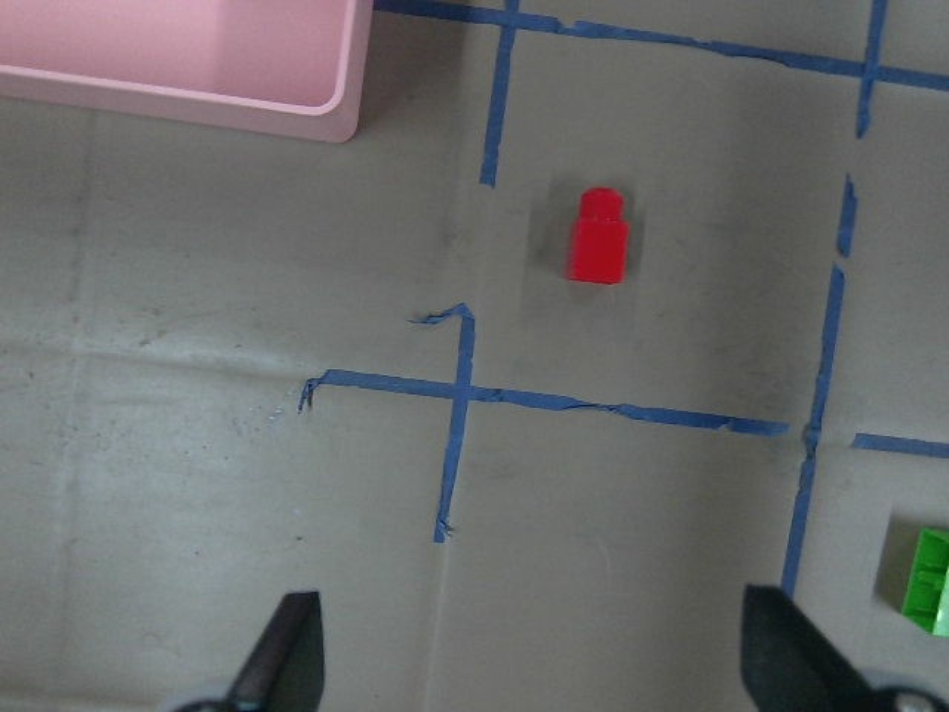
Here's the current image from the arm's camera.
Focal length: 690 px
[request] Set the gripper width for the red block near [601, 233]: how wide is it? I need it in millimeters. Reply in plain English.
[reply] The red block near [601, 233] measures 33 mm across.
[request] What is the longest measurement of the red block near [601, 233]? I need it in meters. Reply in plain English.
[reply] Judging from the image, the red block near [601, 233] is about 0.060 m long.
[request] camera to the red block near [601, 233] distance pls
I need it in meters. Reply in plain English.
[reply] The distance between the lens and the red block near [601, 233] is 0.418 m.
